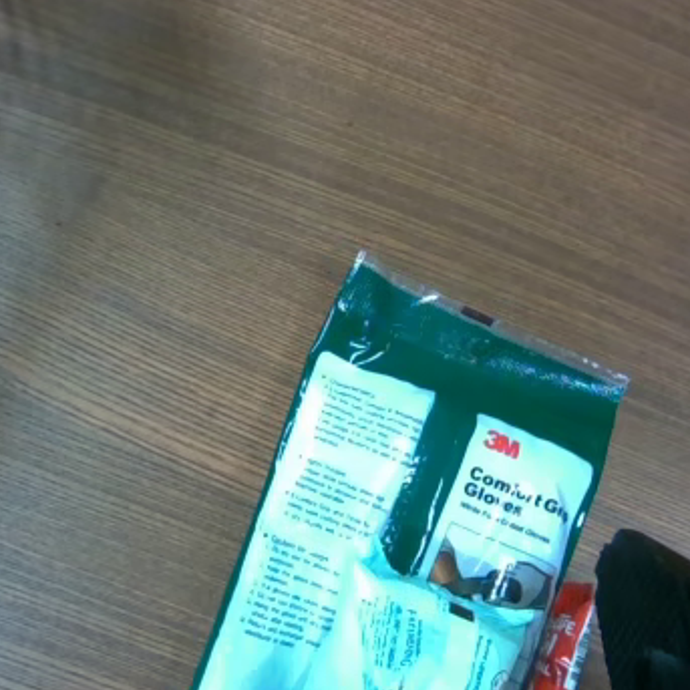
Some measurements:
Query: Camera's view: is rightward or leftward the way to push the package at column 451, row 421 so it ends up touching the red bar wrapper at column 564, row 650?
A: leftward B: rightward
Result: B: rightward
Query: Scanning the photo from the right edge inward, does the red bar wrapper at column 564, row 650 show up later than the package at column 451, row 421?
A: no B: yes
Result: A: no
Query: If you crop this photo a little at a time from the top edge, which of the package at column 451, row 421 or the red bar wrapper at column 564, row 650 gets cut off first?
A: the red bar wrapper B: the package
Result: B: the package
